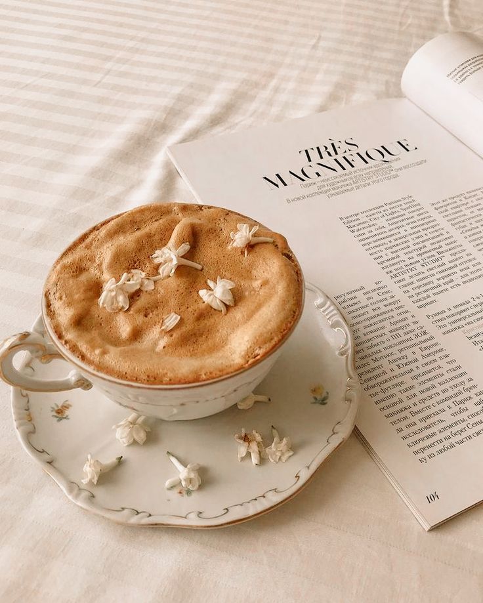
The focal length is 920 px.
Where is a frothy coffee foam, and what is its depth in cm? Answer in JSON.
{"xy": [174, 294], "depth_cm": 36.5}
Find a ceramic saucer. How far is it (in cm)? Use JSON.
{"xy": [209, 439], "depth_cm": 38.0}
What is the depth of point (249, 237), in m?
0.377
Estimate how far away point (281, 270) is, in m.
0.368
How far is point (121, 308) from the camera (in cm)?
36.0
